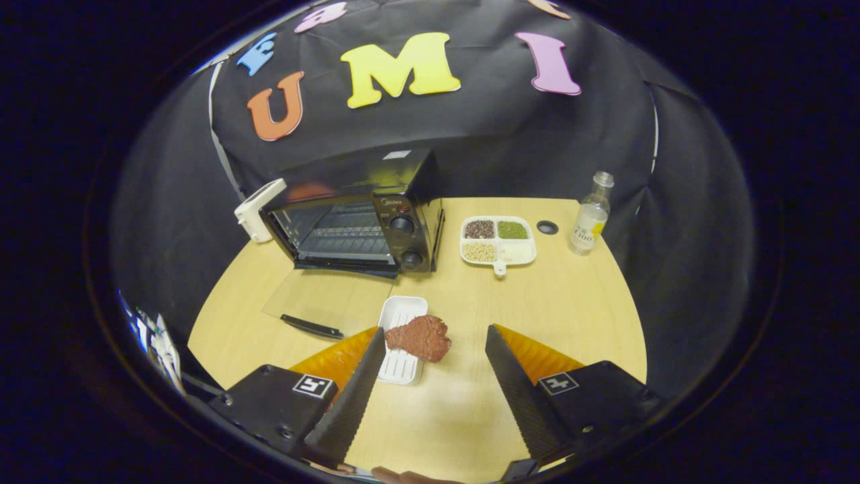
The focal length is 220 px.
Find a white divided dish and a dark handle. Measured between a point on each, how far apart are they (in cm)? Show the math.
White divided dish: at (517, 254), depth ≈ 38.8 cm
Dark handle: at (312, 327), depth ≈ 27.8 cm
Difference in the image plane ≈ 37.2 cm
Depth difference = 38.8 - 27.8 = 11.0 cm
Straight-line distance = √(difference in the image plane² + depth difference²) = √(37.2² + 11.0²) = 38.8 cm
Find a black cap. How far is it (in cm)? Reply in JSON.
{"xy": [547, 227], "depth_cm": 44.3}
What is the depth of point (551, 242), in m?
0.412
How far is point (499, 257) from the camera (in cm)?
38.5
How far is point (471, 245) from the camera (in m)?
0.420
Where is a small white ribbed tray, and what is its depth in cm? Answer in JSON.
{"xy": [400, 316], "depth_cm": 31.4}
